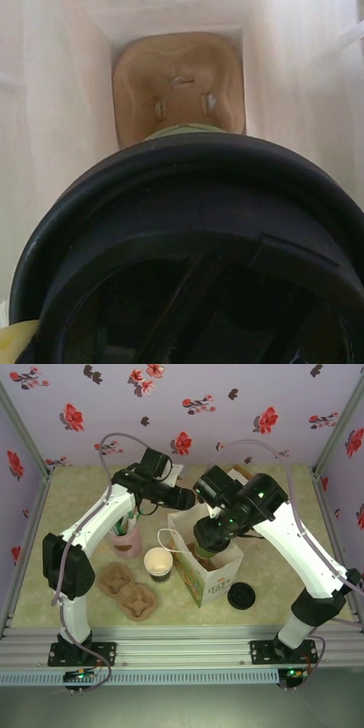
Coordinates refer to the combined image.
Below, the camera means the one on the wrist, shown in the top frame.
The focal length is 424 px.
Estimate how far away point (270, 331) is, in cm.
8.4
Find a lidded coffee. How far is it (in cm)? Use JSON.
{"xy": [201, 285], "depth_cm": 7.9}
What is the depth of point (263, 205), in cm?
8.3
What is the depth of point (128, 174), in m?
0.085
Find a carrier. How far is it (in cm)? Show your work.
Pixel: (180, 90)
Edges: (113, 95), (242, 78)
Span in pixels = sqrt((242 - 113)**2 + (95 - 78)**2) = 130 px
True span ~ 10.2 cm
Depth = focal length * true span / span in pixels = 424 * 10.2 / 130 = 33.3 cm
